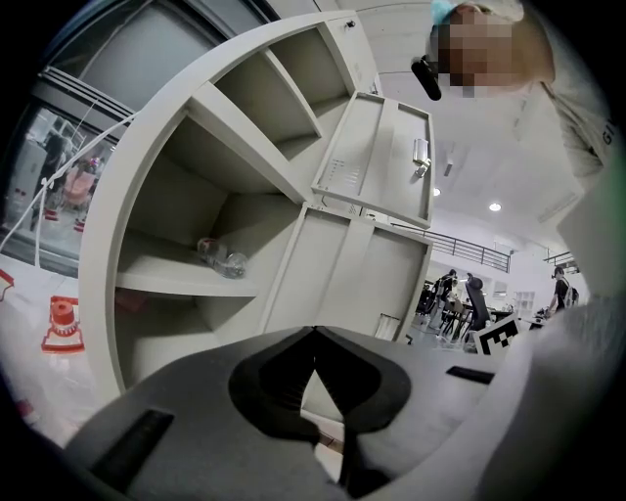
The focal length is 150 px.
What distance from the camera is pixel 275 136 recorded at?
0.408 metres

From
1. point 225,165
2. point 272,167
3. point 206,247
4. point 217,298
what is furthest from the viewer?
point 217,298

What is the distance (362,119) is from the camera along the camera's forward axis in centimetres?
32.1

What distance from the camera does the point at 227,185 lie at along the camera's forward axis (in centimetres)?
40.8

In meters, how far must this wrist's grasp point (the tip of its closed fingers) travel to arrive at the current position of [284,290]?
0.196

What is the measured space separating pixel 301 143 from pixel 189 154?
0.987ft

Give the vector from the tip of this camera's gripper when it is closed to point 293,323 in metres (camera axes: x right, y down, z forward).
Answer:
(-0.045, 0.095, 0.165)

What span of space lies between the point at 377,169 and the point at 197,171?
50.2 cm

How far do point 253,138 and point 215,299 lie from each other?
0.428m

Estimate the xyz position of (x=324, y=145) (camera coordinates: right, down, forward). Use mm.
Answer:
(30, -273, 340)

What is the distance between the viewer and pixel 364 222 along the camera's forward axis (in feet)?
0.895

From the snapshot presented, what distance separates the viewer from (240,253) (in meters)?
0.307

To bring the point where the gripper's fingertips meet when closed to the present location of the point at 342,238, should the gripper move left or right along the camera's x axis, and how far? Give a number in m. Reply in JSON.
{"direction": "right", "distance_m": 0.050}

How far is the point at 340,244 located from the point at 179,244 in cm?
52.4

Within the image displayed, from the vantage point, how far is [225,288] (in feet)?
0.795

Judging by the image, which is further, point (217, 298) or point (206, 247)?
point (217, 298)

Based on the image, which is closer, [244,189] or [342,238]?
[342,238]

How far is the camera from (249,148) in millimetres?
162

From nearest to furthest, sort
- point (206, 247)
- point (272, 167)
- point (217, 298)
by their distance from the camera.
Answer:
point (272, 167) < point (206, 247) < point (217, 298)

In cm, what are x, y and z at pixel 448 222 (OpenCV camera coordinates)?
(515.4, -101.1, 439.5)

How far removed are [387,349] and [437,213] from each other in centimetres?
686.0

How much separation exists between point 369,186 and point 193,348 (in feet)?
1.859

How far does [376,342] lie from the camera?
7.5 cm

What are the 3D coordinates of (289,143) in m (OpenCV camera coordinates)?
(-0.076, -0.339, 0.410)

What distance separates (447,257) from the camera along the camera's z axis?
4448mm

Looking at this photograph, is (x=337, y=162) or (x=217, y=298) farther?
(x=217, y=298)

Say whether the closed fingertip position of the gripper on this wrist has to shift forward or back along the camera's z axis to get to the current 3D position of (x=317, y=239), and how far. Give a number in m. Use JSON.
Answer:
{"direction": "forward", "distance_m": 0.182}
